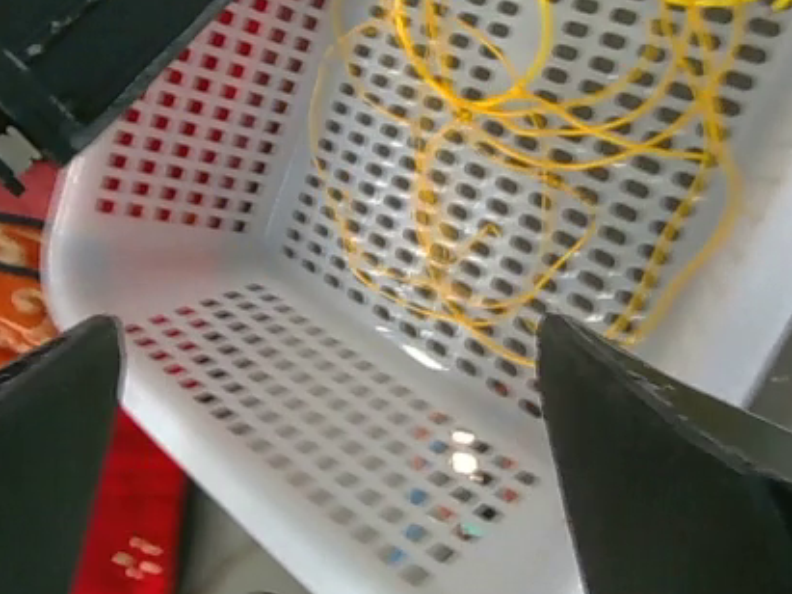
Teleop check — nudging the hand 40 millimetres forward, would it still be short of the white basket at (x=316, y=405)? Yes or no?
Yes.
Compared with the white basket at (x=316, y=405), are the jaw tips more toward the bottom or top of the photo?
Top.
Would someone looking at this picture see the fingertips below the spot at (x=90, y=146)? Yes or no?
Yes.
